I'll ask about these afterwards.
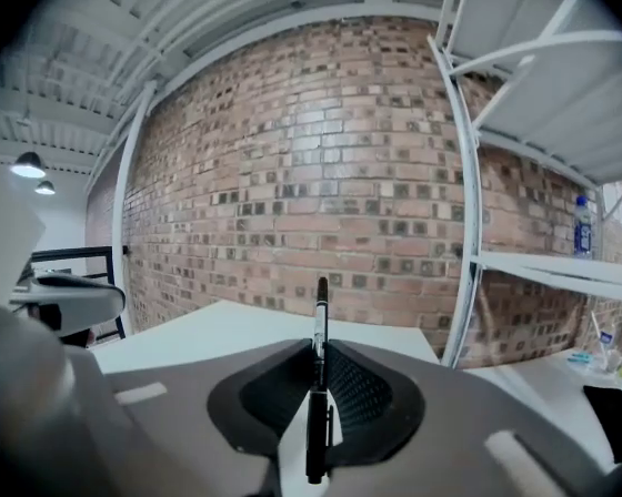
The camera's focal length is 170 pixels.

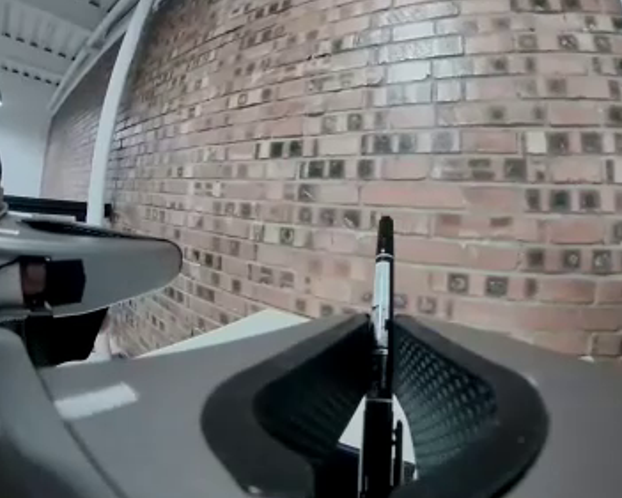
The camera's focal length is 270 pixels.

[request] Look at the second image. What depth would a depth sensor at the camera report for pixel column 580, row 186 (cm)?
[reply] Maybe 35.1cm.
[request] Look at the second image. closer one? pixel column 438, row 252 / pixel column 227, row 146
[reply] Looks like pixel column 438, row 252.
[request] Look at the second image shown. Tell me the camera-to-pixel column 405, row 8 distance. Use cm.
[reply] About 49.8cm from the camera.
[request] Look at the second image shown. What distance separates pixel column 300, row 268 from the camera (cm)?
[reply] Roughly 74.9cm from the viewpoint.
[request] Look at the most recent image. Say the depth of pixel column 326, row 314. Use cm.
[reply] The camera is 71.6cm from pixel column 326, row 314.
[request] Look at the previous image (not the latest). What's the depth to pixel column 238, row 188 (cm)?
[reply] Looks like 68.5cm.
